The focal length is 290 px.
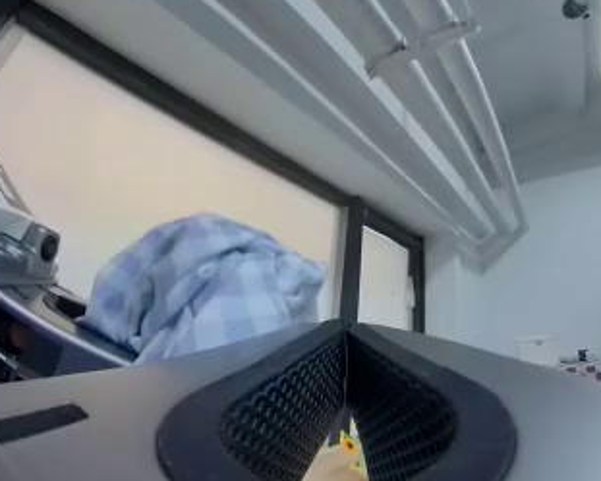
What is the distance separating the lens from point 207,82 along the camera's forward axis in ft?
2.717

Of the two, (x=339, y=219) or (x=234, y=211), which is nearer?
(x=234, y=211)

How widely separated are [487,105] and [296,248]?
105.6cm

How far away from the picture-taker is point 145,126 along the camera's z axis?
34.99 inches

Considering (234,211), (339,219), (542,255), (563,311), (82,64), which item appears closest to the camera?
(82,64)

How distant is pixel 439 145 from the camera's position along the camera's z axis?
1288 millimetres

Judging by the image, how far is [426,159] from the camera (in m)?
1.452

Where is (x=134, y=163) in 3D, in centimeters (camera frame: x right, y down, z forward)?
(-53.8, -22.5, 87.0)

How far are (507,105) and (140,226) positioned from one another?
3248mm

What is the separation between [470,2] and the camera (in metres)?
1.427

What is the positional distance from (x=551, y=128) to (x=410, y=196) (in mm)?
2382

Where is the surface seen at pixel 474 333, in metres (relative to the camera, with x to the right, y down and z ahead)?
(1.675, 0.994, 2.619)

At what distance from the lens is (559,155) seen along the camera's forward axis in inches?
86.15

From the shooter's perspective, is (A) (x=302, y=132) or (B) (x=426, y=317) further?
(B) (x=426, y=317)

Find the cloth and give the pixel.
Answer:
[209, 277]

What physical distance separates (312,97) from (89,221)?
81.8cm

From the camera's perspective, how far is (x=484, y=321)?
8.413 ft

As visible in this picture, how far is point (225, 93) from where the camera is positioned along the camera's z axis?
0.872 meters
